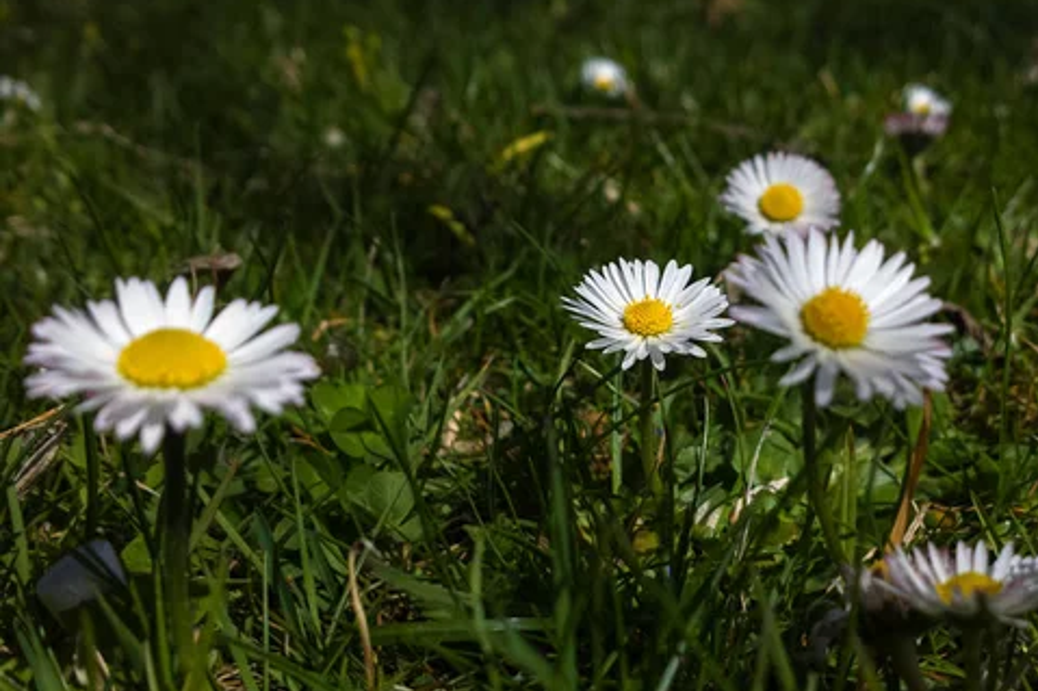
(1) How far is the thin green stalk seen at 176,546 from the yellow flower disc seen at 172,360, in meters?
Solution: 0.016 meters
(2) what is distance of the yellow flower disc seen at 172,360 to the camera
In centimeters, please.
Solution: 13.4 centimeters
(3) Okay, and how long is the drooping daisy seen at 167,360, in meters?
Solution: 0.023 meters
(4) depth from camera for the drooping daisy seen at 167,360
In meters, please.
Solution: 0.133 meters
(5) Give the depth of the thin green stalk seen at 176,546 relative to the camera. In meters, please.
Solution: 0.138 meters
